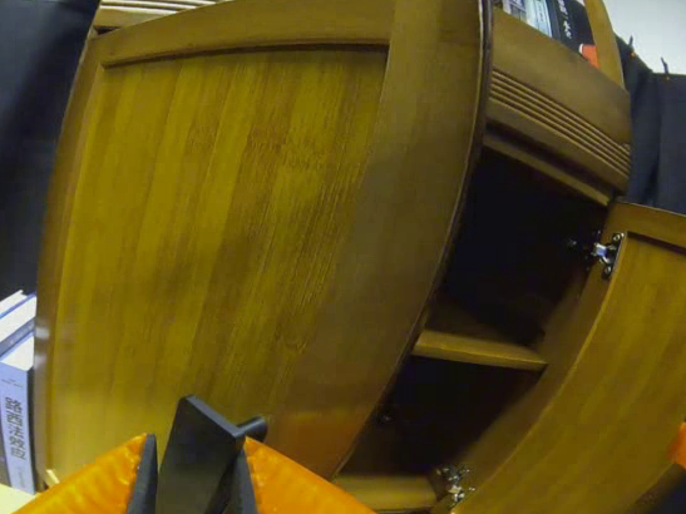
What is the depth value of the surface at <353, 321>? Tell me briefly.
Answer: About 0.132 meters from the camera.
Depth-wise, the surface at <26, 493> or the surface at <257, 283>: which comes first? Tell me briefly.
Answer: Looks like the surface at <257, 283>.
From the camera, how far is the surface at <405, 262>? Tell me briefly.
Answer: The camera is 0.122 meters from the surface at <405, 262>.
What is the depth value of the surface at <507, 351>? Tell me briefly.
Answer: 0.414 meters or so.
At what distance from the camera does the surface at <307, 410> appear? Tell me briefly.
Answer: The depth is 0.139 meters.
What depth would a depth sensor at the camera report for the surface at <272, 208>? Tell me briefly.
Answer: Its depth is about 0.153 meters.
